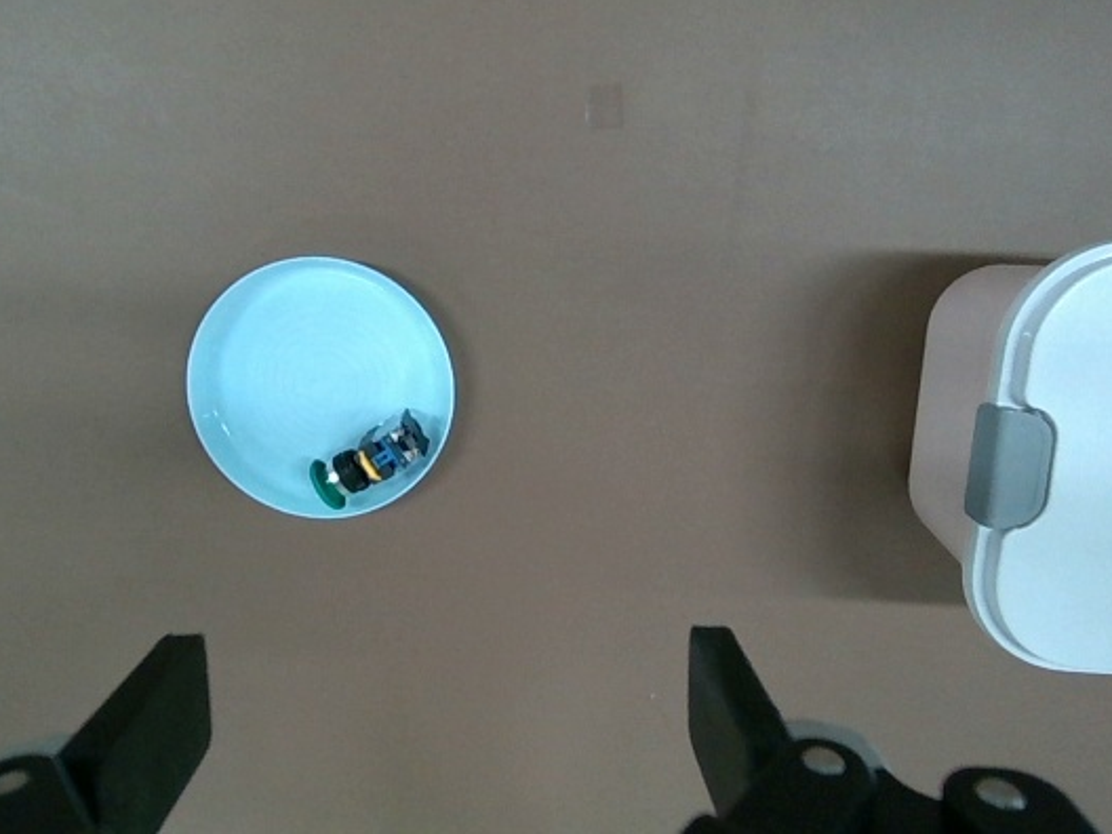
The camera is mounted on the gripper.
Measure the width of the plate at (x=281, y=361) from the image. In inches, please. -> 7.3 inches
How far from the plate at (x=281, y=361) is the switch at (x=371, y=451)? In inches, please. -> 3.7 inches
